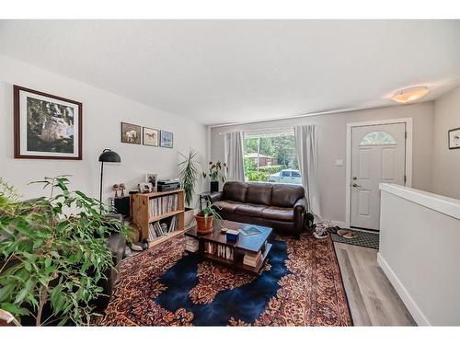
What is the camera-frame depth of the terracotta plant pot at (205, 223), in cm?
208.6
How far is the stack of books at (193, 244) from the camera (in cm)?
214.6
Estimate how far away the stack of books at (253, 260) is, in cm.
180.4
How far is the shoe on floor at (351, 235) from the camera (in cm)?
286.1
